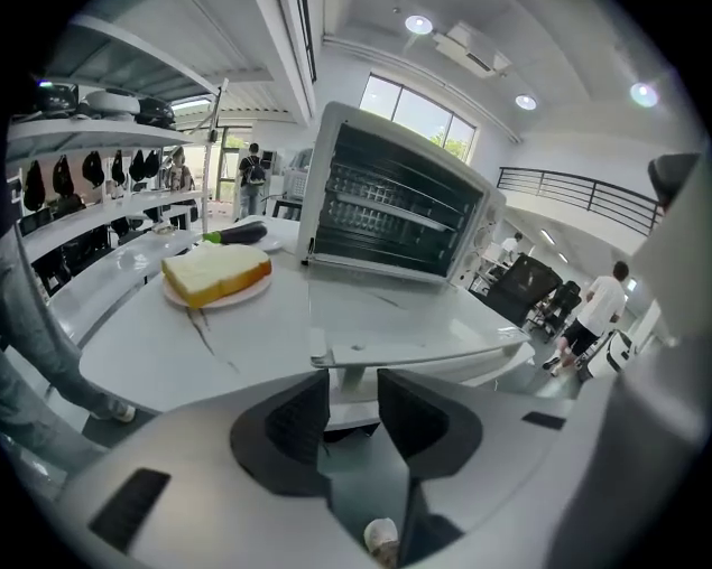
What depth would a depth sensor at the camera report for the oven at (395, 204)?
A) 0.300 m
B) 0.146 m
A)
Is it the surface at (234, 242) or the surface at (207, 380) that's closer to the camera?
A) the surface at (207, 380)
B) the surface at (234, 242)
A)
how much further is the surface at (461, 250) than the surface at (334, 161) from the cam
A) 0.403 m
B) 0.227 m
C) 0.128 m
C)
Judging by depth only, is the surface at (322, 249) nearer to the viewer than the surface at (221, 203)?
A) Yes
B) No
A)
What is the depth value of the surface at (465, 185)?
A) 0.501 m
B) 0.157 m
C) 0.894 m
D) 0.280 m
D)
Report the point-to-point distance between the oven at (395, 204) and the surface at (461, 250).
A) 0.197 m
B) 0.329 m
A)
